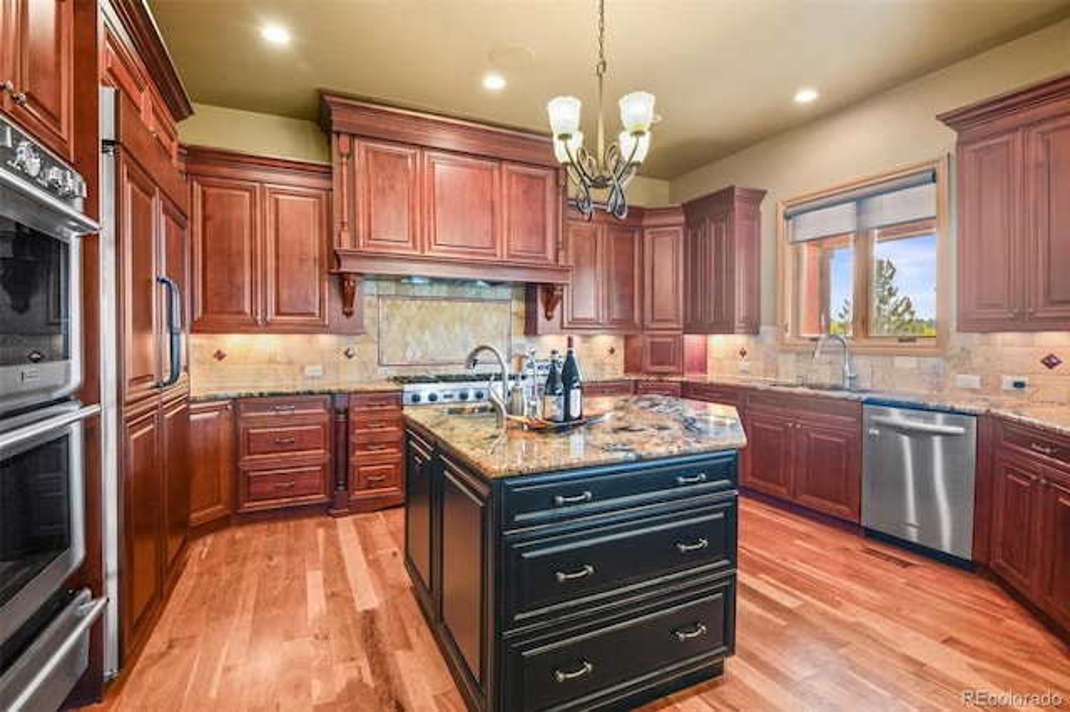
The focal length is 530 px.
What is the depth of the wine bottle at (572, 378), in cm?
211.5
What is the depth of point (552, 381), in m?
2.127
